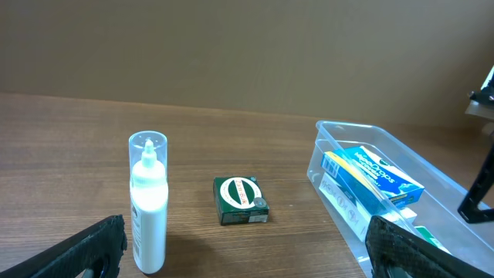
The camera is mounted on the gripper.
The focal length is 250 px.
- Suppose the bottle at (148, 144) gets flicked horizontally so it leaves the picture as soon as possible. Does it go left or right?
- Left
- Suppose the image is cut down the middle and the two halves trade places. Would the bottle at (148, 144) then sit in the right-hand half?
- Yes
